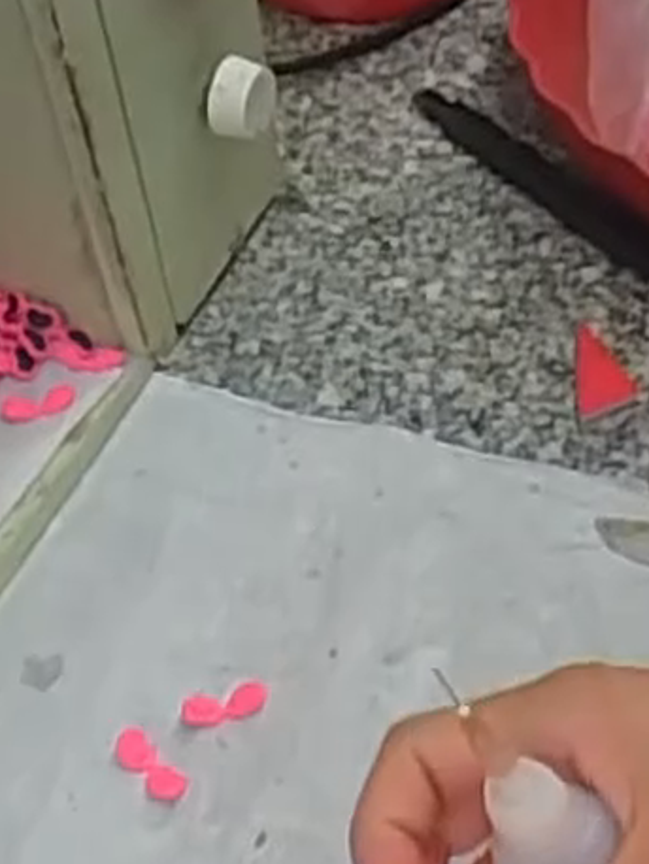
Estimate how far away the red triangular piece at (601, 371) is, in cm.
47.1
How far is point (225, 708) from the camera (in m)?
0.395
